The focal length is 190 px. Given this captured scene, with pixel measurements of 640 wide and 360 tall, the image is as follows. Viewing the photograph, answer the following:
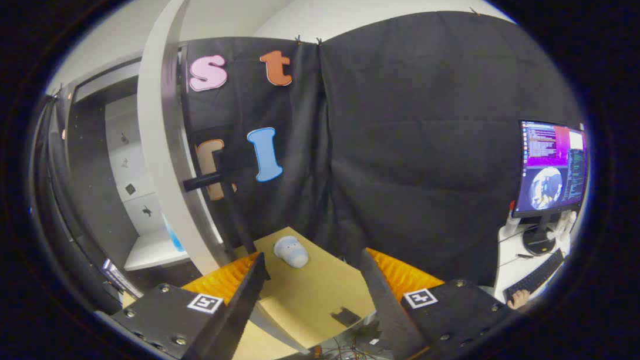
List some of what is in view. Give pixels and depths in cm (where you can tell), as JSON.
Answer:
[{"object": "white cabinet", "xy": [135, 196]}, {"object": "small pale grey-blue toy", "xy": [292, 252], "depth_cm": 71.4}, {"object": "black keyboard", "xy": [534, 278]}, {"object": "black cloth wall", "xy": [432, 137], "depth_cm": 69.2}, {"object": "dark bar handle", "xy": [202, 182]}, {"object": "monitor", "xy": [552, 166]}]

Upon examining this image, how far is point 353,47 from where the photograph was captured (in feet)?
2.70

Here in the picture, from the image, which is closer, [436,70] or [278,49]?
[436,70]

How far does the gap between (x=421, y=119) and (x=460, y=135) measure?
0.625ft

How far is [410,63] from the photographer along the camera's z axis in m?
0.63

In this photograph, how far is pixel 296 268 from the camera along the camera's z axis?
2.294 feet

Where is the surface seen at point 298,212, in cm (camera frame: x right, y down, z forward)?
(-13.0, 23.0, 115.2)

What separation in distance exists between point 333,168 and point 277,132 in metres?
0.43

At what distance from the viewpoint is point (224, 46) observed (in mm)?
673

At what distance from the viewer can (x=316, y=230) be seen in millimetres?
1264

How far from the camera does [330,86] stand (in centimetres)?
105.4

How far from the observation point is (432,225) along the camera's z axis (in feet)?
2.54

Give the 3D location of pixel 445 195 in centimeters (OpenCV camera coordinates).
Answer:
(54.5, 7.8, 70.2)

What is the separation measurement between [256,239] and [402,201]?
82.6 cm

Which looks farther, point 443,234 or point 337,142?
point 337,142

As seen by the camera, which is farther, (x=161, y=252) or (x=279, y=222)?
(x=279, y=222)

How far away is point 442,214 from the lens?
2.385 ft

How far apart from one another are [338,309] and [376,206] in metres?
0.67
